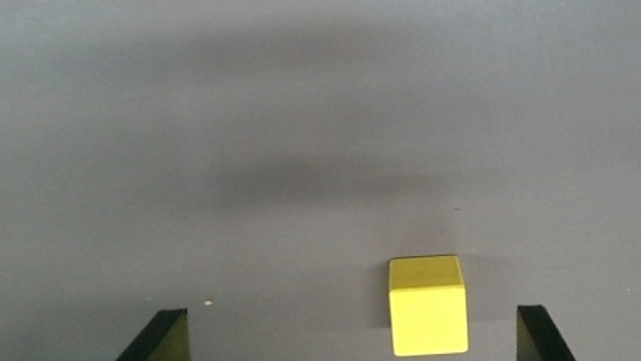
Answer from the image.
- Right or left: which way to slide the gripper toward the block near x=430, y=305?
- right
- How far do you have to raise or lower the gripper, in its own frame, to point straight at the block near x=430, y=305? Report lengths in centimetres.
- down 8.9 centimetres
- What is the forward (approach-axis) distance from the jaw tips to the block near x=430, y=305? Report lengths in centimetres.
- 19.3 centimetres
